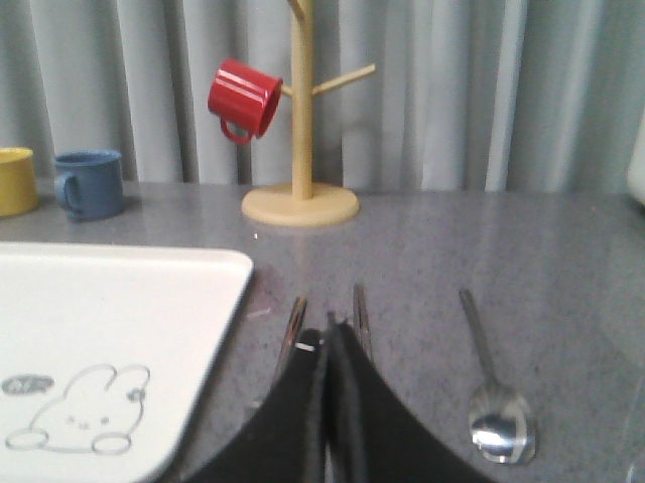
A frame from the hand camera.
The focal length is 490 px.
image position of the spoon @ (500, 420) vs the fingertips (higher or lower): Lower
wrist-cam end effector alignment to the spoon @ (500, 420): Right by 9.7 centimetres, down by 12.6 centimetres
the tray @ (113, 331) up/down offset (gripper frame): Down by 12.5 centimetres
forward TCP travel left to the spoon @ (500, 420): 12.6 centimetres
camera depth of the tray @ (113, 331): 36.1 centimetres
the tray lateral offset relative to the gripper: Left by 15.4 centimetres
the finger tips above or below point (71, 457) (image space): Above
